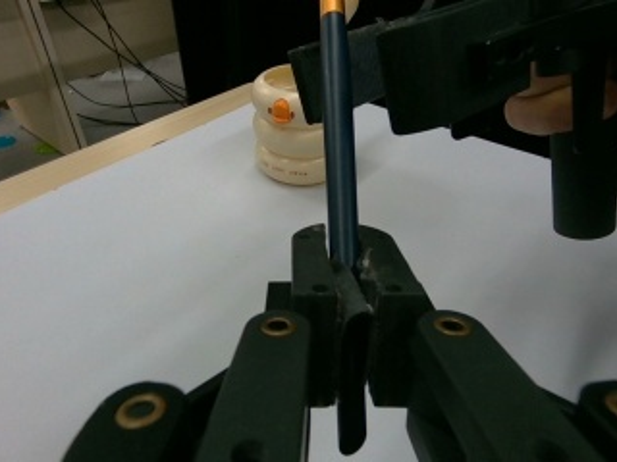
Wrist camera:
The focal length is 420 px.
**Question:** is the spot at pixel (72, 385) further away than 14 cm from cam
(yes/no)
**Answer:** yes

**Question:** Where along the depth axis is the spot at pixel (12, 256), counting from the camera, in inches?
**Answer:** About 13.8 in.

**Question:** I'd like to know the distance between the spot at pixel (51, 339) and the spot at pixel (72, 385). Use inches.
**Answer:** About 1.8 in apart.

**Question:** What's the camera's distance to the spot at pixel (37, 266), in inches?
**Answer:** 13.5 in, roughly.

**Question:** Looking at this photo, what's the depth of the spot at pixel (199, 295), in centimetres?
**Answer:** 32.4 cm, roughly.

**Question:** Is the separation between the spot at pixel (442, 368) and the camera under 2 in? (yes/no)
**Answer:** no

